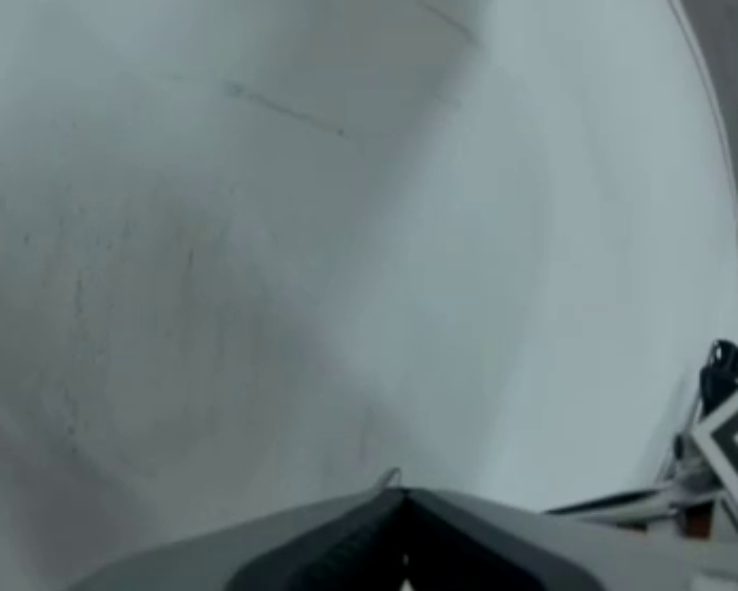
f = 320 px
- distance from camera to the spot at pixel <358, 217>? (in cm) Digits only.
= 25.3
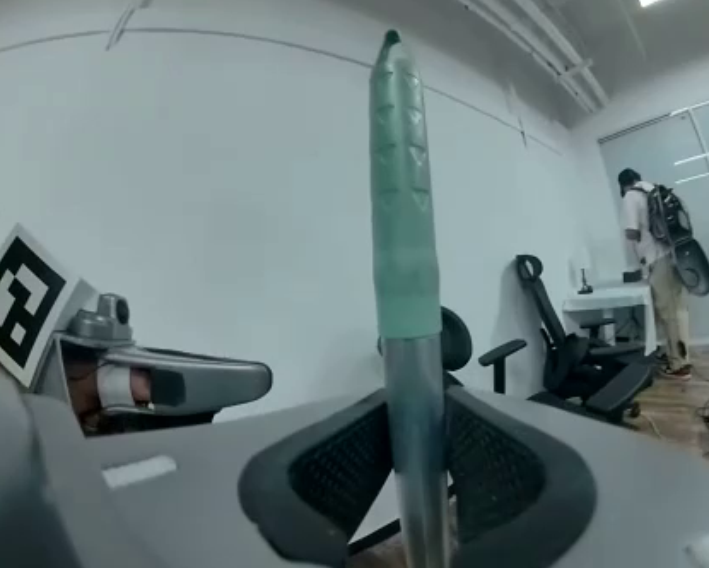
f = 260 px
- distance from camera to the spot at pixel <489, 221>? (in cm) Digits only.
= 127.0
